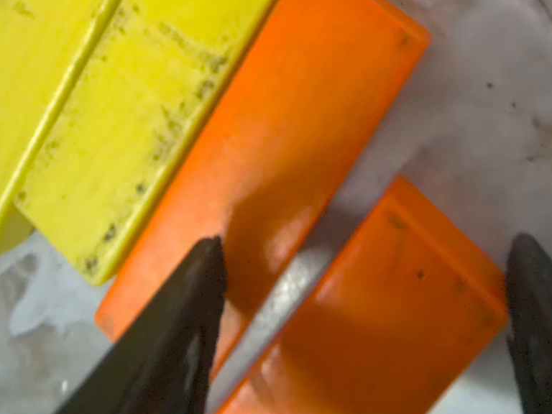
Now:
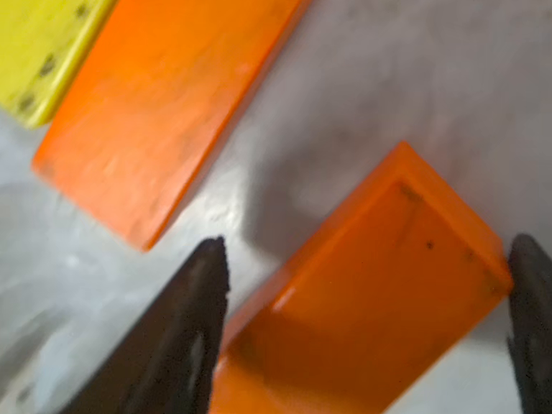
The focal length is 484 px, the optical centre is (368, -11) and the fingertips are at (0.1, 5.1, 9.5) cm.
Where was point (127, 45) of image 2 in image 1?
[177, 221]
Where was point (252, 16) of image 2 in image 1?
[288, 205]
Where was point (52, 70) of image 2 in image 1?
[113, 237]
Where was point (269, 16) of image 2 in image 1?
[303, 206]
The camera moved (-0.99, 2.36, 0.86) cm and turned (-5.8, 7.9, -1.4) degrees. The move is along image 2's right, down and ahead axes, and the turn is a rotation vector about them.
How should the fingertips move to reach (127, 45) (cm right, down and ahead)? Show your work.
In image 1: (177, 221)
Lens distortion: small, but non-square pixels can throw off triangulation
Depth ≈ 9.1 cm
Right of the camera = (x - centre x) · depth / focal length = (127 - 368) · 9.1 / 484 = -4.5 cm
Down from the camera = (y - centre y) · depth / focal length = (45 - (-11)) · 9.1 / 484 = 1.1 cm
Offset = (right, down, depth) - fingertips = (-4.5, 1.1, 9.1) - (0.1, 5.1, 9.5) = (-4.6, -4.0, -0.4) cm
Would the fingertips close on that exact spot? no
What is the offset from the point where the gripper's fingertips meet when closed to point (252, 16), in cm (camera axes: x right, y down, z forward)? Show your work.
In image 1: (288, 205)
Lens distortion: small, but non-square pixels can throw off triangulation
Depth ≈ 8.7 cm
Right of the camera = (x - centre x) · depth / focal length = (252 - 368) · 8.7 / 484 = -2.1 cm
Down from the camera = (y - centre y) · depth / focal length = (16 - (-11)) · 8.7 / 484 = 0.5 cm
Offset = (right, down, depth) - fingertips = (-2.1, 0.5, 8.7) - (0.1, 5.1, 9.5) = (-2.2, -4.6, -0.8) cm
Would the fingertips close on that exact spot? no
